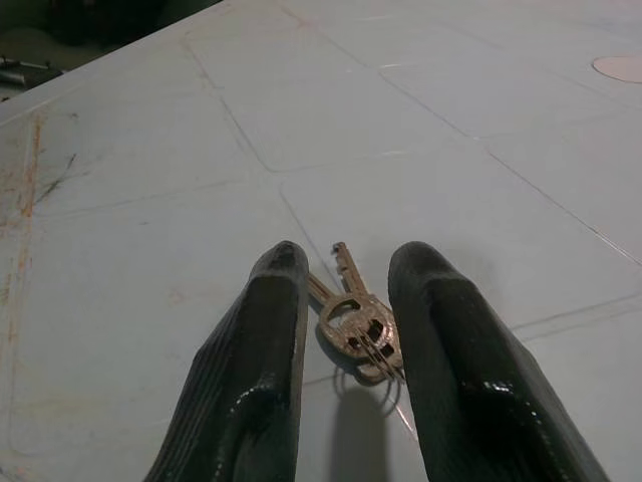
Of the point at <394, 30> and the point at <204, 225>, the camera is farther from the point at <394, 30>.
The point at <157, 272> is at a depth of 15 cm.
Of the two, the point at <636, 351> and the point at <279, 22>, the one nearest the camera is the point at <636, 351>.
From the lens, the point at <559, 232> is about 16 cm away.
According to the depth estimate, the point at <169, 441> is 6 cm from the camera.
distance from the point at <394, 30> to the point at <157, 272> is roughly 31 cm
